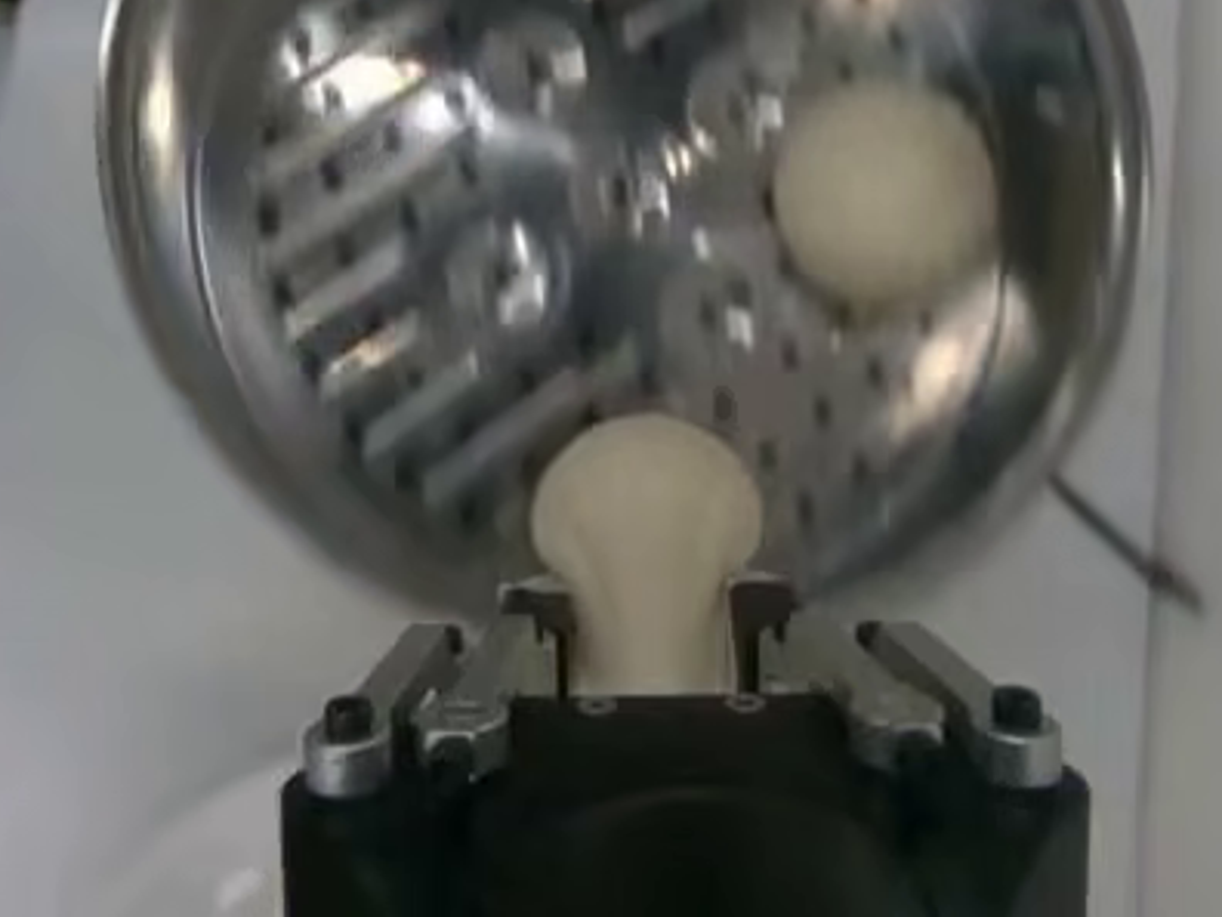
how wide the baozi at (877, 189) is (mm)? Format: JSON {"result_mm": 70}
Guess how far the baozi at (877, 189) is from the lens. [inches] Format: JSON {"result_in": 13.0}
